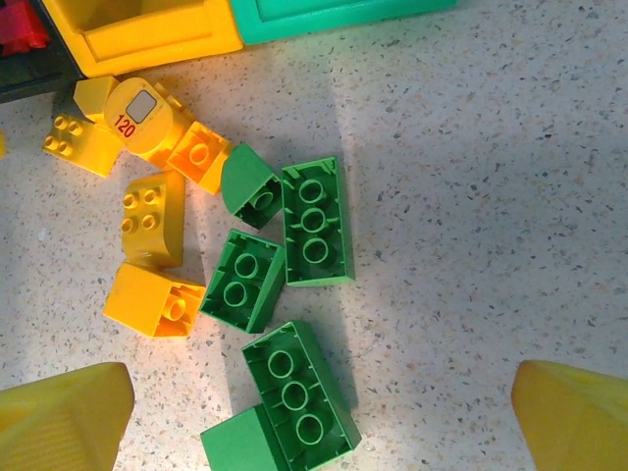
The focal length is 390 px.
Input: The distance from the gripper fingertips to the scattered yellow bricks at column 152, row 221 is what?
(A) 8 cm (B) 17 cm
Output: (B) 17 cm
Input: Would the gripper still be short of the loose green bricks at column 316, row 221 after advancing 7 cm in the direction it points?
(A) No (B) Yes
Output: (B) Yes
